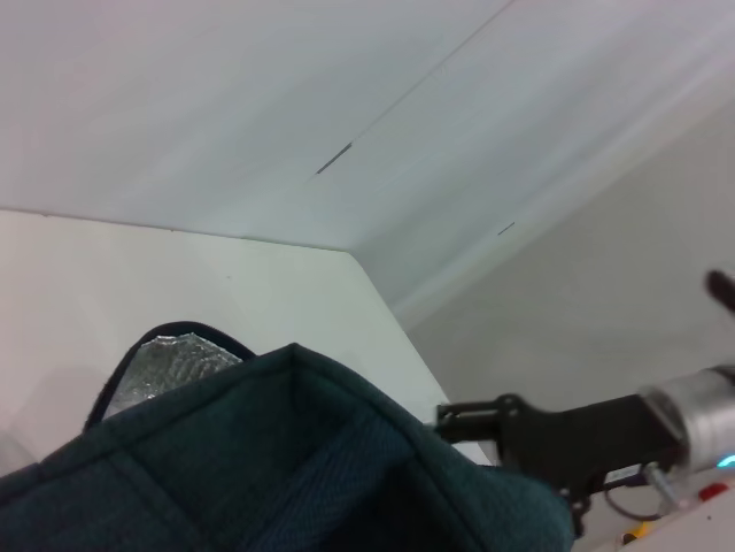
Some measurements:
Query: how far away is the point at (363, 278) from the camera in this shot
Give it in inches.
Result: The camera is 35.6 inches from the point at (363, 278).
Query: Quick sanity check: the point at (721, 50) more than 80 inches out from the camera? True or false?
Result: false
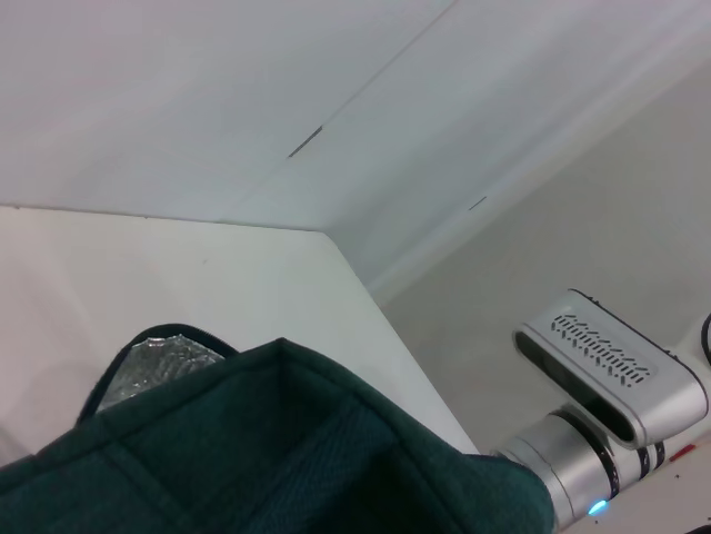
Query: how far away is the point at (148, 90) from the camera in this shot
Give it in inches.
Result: The camera is 17.0 inches from the point at (148, 90).
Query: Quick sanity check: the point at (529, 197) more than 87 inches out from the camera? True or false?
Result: false
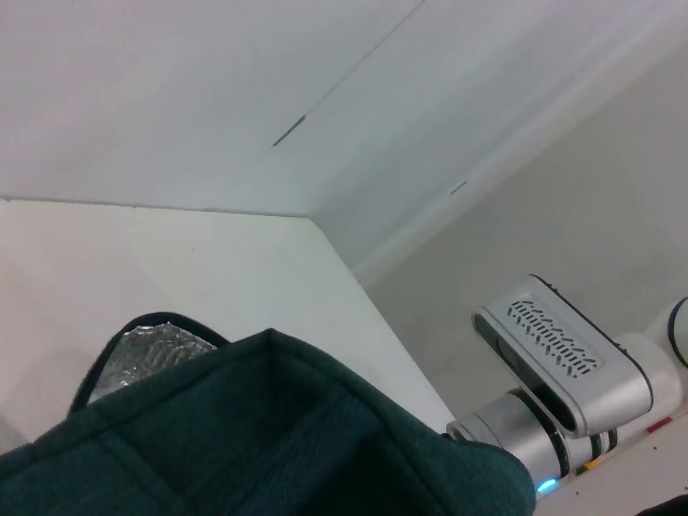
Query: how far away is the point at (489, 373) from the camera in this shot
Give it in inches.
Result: The camera is 58.8 inches from the point at (489, 373).
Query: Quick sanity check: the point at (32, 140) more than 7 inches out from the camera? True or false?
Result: true
